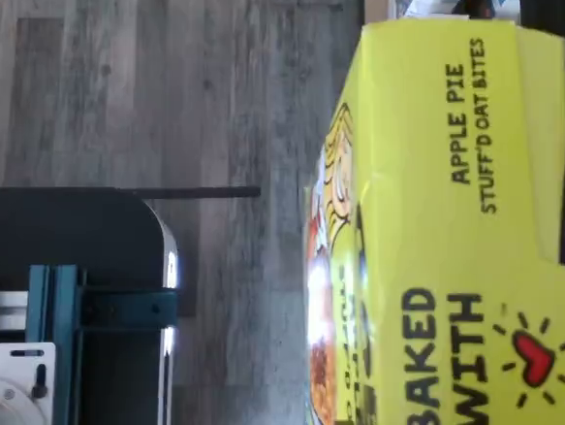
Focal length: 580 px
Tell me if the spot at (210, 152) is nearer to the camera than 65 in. yes
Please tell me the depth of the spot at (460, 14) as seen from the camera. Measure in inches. 35.5 in
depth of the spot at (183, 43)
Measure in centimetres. 106.3 cm
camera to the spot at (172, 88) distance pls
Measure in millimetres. 1043 mm
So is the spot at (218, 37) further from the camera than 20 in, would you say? yes
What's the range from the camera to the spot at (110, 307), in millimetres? 605 mm
